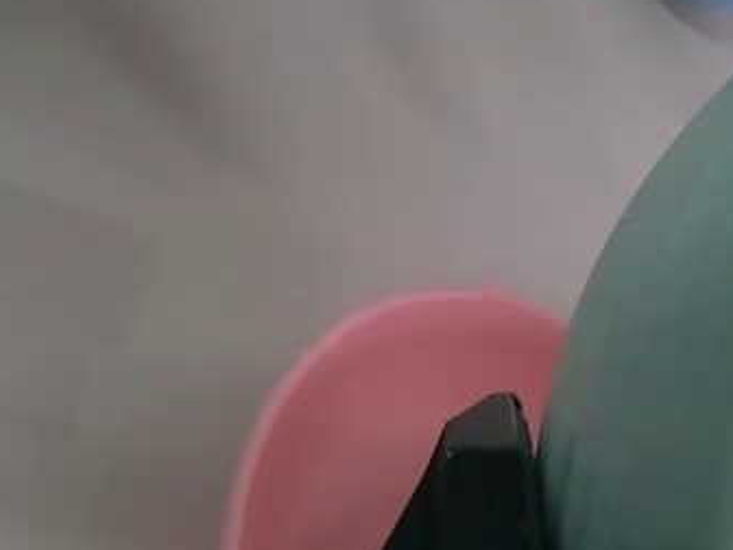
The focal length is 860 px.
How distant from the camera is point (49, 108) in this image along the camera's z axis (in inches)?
9.15

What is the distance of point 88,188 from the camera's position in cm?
23.0

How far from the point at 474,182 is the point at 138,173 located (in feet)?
0.373

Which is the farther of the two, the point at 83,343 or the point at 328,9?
the point at 328,9

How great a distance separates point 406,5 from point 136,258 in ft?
0.465

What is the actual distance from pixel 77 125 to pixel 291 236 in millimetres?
62

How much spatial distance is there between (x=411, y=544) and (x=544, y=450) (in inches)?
0.62

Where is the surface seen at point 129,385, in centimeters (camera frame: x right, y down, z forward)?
(-5.6, 2.7, 21.4)

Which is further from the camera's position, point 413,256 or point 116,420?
point 413,256

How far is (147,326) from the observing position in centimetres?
22.2

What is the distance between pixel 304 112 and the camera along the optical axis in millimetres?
271

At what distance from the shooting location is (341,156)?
27.1 cm

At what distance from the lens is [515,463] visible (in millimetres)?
71

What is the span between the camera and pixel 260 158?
25.7 cm

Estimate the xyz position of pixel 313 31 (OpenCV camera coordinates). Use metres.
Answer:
(-0.016, -0.077, 0.283)

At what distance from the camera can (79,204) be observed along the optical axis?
0.745ft

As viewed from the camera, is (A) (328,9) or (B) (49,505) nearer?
(B) (49,505)

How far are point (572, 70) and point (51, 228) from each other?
214mm

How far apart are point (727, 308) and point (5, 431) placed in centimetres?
18.0

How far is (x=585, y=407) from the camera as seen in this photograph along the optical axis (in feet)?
0.225

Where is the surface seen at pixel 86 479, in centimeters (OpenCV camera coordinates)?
(-6.3, 4.6, 20.1)
